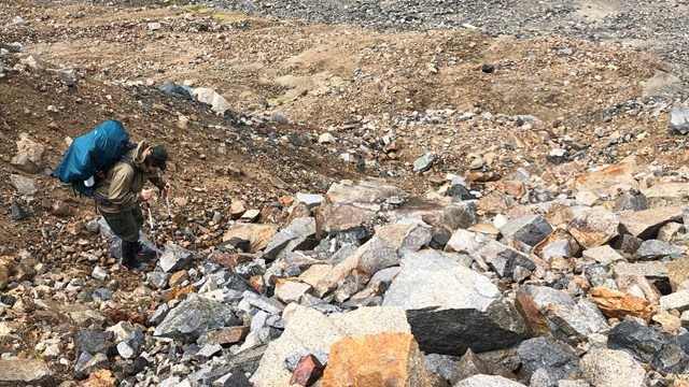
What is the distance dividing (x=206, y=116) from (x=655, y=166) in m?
7.91

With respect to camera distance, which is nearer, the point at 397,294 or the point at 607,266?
the point at 397,294

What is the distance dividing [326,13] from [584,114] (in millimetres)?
12721

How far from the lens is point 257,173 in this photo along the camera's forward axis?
31.4 feet

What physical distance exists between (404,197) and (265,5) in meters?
18.0

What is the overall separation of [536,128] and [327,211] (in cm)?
752

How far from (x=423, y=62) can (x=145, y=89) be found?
7.27 m

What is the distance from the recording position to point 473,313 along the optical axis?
453 centimetres

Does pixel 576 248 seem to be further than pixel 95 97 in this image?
No

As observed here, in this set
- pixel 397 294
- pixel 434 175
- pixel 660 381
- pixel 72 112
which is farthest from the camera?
pixel 434 175

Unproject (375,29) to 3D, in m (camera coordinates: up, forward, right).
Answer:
(5.76, 21.48, 1.08)

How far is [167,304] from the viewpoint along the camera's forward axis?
5895 millimetres

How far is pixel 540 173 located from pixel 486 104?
3.01m

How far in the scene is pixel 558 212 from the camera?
787cm

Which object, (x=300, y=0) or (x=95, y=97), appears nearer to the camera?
(x=95, y=97)

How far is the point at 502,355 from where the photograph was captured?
4605mm

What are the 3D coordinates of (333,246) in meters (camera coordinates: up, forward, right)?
(-0.62, 7.10, -0.13)

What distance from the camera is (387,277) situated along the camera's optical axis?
5.62m

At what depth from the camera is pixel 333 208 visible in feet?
25.5

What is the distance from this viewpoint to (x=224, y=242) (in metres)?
7.72

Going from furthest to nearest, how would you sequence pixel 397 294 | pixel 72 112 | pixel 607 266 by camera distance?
pixel 72 112 > pixel 607 266 > pixel 397 294

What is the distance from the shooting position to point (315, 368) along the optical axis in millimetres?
4027

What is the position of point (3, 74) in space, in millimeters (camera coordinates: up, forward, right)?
(1705, 8773, -4885)
